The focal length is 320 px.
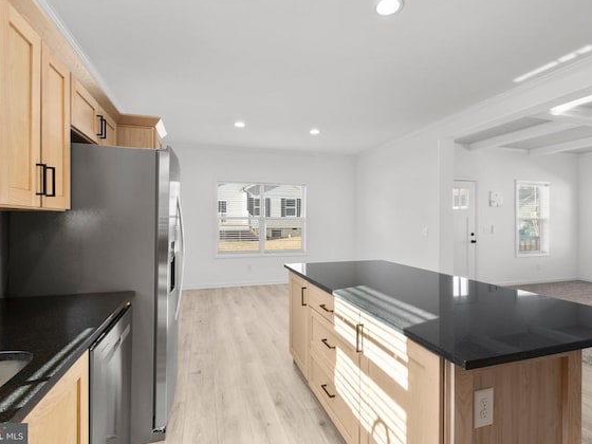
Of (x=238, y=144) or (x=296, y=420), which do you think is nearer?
(x=296, y=420)

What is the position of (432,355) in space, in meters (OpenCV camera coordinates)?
(0.47, 0.46, 1.10)

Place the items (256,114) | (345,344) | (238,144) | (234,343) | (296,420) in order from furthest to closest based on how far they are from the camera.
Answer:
(238,144) > (256,114) > (234,343) > (296,420) > (345,344)

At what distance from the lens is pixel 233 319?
13.5 ft

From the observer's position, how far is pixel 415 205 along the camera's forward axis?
16.1ft

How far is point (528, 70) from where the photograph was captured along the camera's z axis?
9.25ft

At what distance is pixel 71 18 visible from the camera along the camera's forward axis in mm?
2105

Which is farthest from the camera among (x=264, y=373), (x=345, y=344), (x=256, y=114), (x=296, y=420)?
(x=256, y=114)

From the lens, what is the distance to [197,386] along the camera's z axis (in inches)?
98.3

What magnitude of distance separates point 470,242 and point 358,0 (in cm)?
533

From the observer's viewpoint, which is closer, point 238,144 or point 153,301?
point 153,301

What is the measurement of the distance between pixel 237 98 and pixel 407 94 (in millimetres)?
1864

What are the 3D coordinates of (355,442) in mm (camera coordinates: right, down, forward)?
(303, 1121, 1626)

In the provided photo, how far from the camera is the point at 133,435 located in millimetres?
1874

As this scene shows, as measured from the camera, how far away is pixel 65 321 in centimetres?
139

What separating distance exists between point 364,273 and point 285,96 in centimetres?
218

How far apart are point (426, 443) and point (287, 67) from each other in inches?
109

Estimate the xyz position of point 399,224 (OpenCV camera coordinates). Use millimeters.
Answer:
(1712, 43, 5319)

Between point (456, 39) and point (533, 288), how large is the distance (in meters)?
5.50

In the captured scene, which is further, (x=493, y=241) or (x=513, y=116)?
(x=493, y=241)

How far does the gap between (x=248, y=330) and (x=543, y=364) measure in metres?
3.00

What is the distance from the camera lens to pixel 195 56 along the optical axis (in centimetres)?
262

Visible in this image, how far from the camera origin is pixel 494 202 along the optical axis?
616cm
